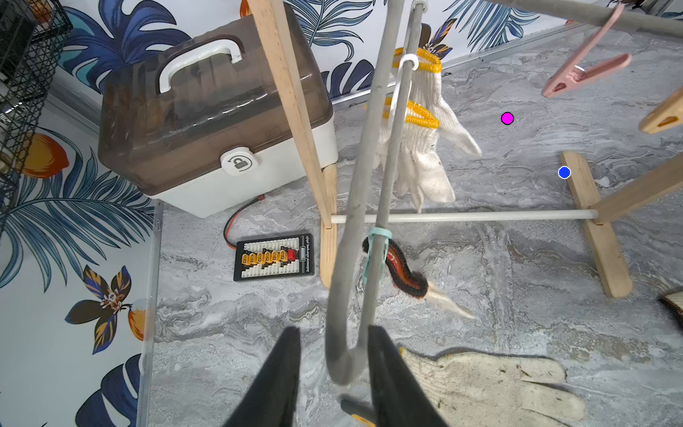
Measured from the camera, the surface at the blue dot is 44cm away.
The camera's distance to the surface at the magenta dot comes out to 49cm.
